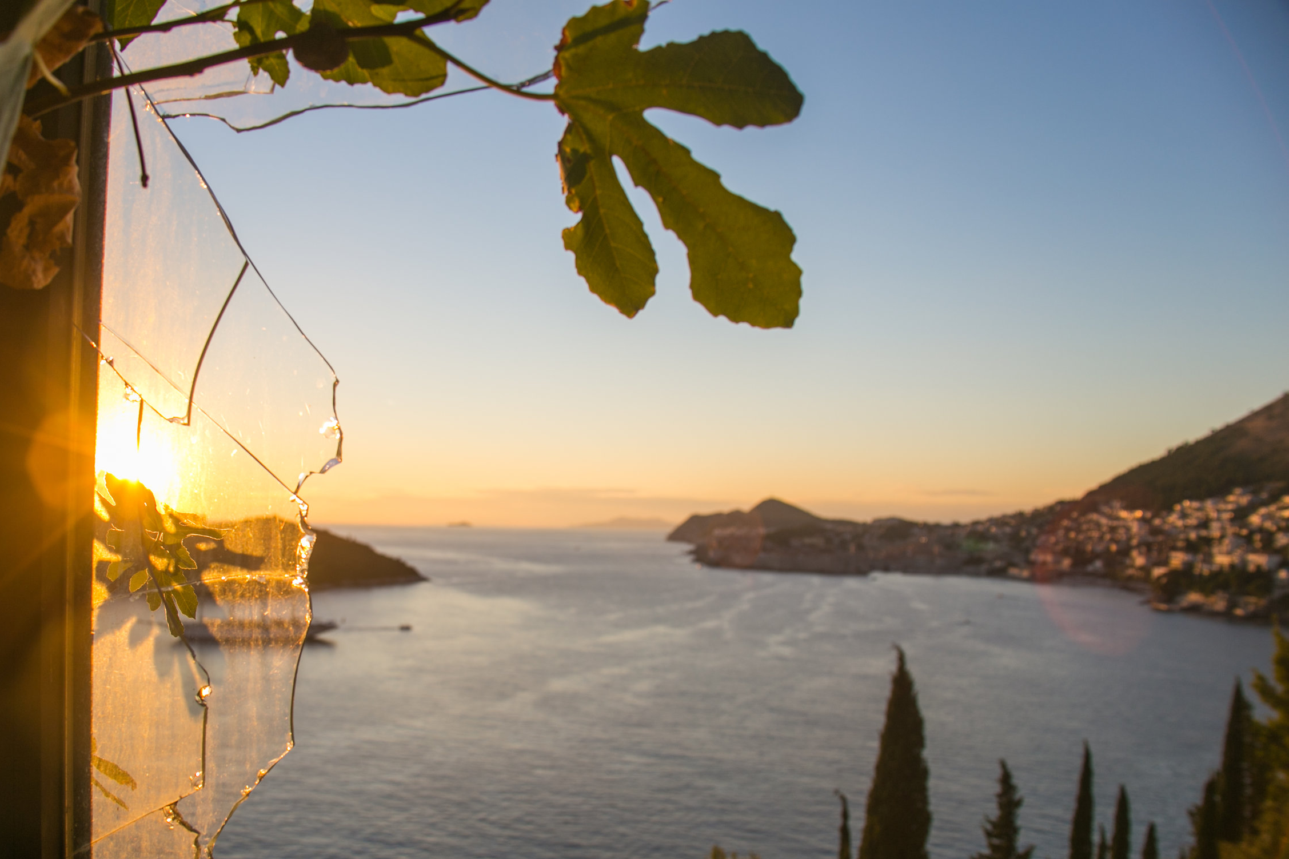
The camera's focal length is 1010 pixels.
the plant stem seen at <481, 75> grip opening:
0.4 cm
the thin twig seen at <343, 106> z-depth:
72.2 cm
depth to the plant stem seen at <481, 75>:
51.6 cm
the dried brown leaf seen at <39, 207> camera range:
47.9 cm
